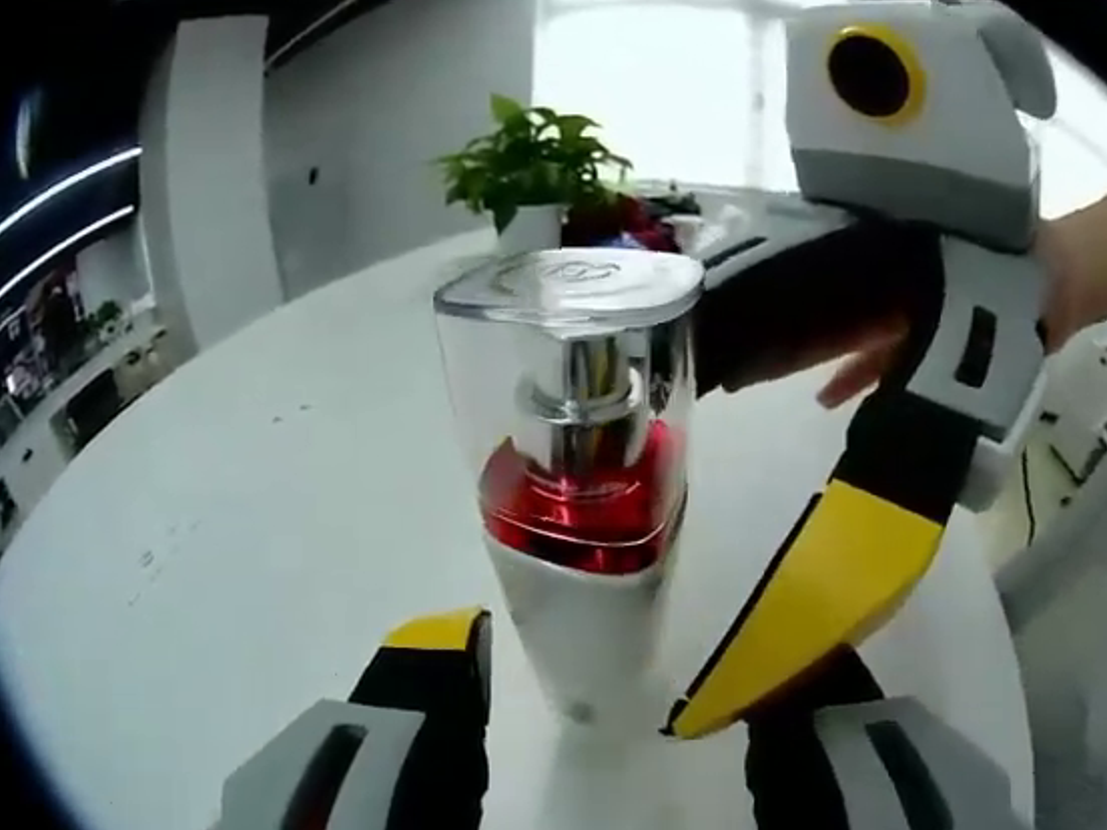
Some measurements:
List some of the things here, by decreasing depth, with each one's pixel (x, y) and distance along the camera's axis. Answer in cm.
- green potted plant: [538, 163], 65.1 cm
- red and white bottle: [570, 377], 5.9 cm

